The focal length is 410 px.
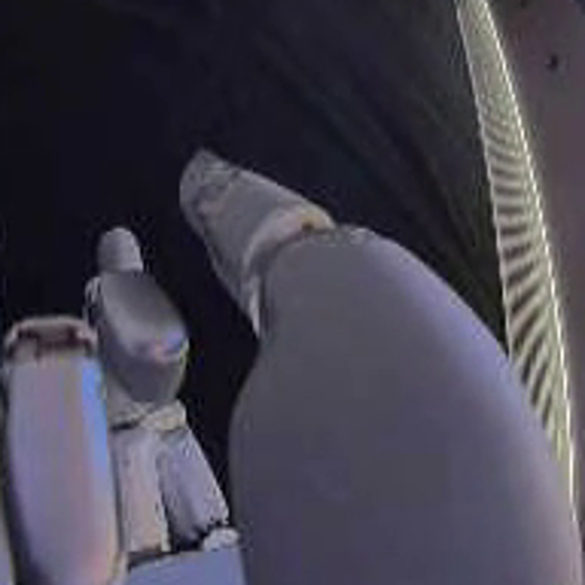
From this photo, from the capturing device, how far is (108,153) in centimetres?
65.4

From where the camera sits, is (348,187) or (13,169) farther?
(348,187)

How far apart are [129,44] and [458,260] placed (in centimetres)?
120.5

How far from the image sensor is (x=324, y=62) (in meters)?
1.218

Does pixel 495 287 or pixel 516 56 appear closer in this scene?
pixel 495 287

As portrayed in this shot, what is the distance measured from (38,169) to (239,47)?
60.0cm

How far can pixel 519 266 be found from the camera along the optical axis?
5.514ft

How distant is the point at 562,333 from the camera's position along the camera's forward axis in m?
1.500

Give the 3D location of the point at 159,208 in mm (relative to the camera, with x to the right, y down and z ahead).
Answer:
(-232, -121, 695)

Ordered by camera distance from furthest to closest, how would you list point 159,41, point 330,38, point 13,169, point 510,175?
point 510,175
point 330,38
point 159,41
point 13,169

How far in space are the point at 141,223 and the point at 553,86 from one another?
2.287m

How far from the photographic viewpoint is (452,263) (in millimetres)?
1397

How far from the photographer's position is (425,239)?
4.276ft

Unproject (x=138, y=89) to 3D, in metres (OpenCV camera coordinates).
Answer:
(-0.296, -0.324, 0.734)

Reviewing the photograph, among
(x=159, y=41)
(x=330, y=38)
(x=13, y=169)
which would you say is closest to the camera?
(x=13, y=169)

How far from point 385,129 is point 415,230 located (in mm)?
298

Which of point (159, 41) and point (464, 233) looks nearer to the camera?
point (159, 41)

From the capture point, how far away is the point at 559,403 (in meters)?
1.369

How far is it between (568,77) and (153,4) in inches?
83.85

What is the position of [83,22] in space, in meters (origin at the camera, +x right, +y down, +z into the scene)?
(-0.407, -0.442, 0.689)

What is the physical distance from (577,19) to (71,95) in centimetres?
257.7

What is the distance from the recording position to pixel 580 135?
1716 mm

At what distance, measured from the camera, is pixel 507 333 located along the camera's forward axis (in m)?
1.542
